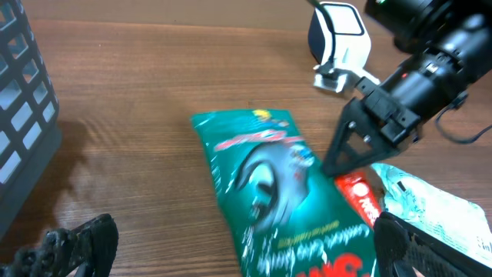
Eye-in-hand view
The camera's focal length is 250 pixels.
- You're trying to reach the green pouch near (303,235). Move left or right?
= right
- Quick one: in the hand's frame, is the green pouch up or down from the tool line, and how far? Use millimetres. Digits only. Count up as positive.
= -103
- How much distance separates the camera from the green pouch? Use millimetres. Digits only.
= 221
